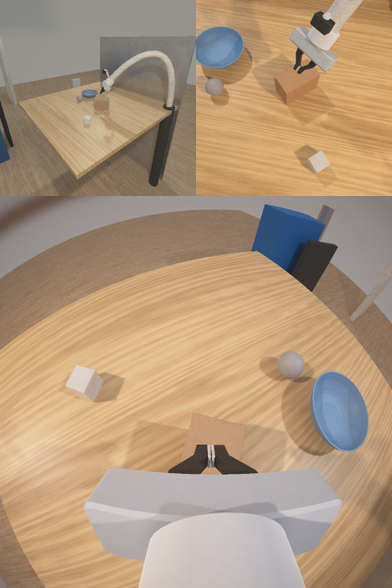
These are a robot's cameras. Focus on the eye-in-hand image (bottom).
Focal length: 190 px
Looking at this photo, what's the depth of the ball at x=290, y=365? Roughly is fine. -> Approx. 32 cm.
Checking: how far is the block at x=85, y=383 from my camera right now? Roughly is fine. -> Approx. 27 cm.
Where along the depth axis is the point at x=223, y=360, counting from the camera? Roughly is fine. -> Approx. 36 cm.
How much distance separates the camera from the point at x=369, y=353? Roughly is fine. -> Approx. 172 cm.
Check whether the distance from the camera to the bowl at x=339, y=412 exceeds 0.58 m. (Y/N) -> N.
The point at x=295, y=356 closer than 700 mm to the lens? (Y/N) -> Y.
